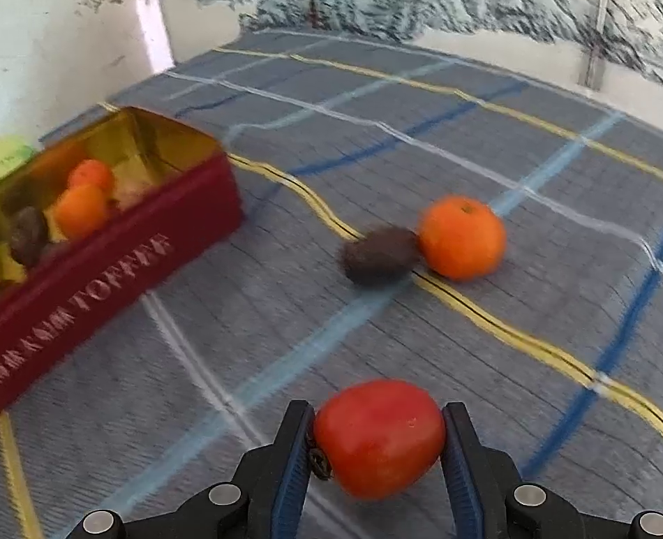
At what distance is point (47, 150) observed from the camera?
0.287 meters

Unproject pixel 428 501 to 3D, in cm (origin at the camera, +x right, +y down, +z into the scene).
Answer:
(3.2, 7.9, 12.9)

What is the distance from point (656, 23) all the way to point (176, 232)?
2.026 ft

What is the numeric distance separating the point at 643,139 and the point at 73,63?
3.865 ft

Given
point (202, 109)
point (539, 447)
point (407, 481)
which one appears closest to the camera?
point (407, 481)

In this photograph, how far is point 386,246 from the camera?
7.55 inches

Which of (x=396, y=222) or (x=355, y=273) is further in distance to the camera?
(x=396, y=222)

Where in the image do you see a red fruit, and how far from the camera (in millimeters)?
(376, 436), 99 millimeters

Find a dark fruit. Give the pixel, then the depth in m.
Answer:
(379, 256), 0.190 m

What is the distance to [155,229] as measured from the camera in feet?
0.691

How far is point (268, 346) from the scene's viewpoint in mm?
187

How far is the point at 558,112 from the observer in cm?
35.0

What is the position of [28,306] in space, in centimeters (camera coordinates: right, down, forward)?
(-14.7, 1.4, 16.9)

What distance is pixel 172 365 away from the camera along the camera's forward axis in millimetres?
185

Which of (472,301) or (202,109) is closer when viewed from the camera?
(472,301)

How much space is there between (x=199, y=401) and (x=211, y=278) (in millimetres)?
75

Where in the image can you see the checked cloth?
[652, 262]

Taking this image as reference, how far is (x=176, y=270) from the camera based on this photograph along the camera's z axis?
0.232 metres

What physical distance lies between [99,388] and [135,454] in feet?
0.143

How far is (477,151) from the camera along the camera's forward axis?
298 mm
